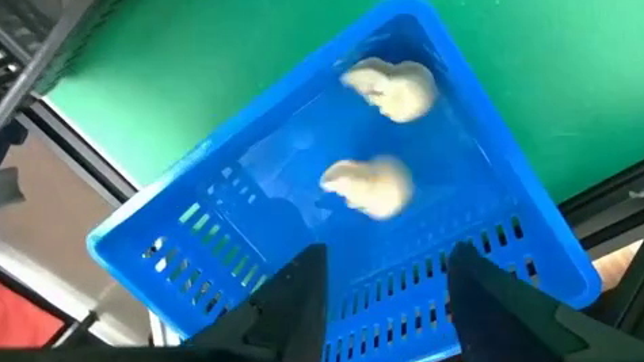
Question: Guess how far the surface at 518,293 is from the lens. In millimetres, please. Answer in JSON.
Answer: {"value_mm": 75}

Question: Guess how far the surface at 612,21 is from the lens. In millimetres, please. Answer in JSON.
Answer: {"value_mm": 183}

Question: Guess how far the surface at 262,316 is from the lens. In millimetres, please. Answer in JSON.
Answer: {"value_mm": 68}

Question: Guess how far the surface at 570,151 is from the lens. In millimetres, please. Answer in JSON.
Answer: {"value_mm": 214}

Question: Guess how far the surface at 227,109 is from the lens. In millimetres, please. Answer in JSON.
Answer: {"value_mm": 247}

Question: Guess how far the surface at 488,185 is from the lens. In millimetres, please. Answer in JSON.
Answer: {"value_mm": 216}

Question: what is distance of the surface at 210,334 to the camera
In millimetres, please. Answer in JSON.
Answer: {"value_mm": 64}

